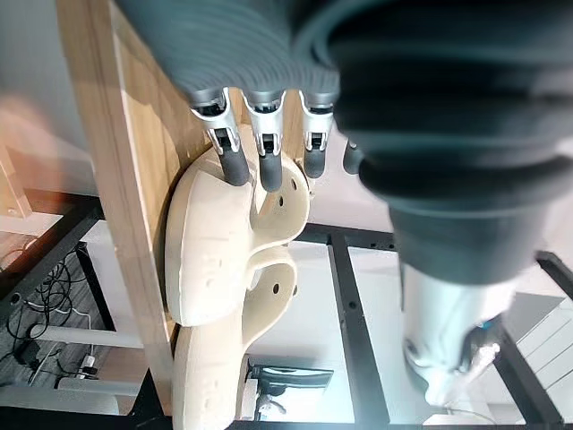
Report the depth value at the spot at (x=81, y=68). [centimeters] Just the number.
6

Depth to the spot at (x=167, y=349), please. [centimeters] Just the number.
13

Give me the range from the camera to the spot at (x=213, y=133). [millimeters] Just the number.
109

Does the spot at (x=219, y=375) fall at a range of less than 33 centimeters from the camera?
Yes

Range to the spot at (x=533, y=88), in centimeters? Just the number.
4

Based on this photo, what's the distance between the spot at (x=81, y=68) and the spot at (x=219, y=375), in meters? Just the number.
0.14

